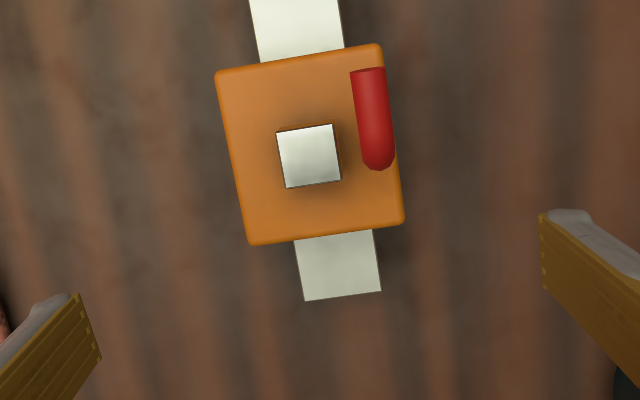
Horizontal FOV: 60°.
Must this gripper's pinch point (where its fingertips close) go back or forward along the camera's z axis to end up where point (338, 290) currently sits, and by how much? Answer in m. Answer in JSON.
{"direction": "forward", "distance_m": 0.077}

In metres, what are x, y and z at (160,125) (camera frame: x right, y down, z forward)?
(-0.074, -0.035, 0.255)

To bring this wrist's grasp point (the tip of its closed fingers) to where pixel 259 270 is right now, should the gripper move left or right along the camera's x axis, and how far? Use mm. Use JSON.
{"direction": "left", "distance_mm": 27}

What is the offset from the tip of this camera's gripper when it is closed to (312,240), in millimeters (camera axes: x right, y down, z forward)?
(0, -10, 72)

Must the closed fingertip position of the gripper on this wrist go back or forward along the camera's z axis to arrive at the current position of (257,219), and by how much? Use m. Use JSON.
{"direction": "forward", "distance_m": 0.033}

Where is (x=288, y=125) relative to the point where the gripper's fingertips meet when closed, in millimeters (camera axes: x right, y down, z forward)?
(-8, -54, 24)

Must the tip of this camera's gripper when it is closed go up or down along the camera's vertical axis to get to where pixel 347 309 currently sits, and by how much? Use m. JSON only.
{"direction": "down", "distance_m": 0.027}

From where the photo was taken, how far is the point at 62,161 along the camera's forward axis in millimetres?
261

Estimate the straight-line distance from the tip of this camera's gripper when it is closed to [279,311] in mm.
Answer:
110

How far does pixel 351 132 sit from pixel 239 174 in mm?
43

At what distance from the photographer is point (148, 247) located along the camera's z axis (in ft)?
0.885

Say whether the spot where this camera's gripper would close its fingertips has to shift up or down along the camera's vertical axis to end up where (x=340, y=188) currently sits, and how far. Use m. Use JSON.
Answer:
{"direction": "up", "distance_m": 0.032}

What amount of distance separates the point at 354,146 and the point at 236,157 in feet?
0.140

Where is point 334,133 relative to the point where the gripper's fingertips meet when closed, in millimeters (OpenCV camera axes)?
(8, -50, 11)

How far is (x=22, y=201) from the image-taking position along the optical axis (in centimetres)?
26.7

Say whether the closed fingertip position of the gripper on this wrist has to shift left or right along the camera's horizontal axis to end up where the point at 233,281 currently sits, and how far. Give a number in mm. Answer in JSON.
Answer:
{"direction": "left", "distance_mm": 40}

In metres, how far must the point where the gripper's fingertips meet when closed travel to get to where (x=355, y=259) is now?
0.075

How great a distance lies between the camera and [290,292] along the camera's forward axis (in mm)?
272

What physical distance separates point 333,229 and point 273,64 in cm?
6.3

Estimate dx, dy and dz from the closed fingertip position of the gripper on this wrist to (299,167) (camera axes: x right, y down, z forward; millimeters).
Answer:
(-4, -39, 14)
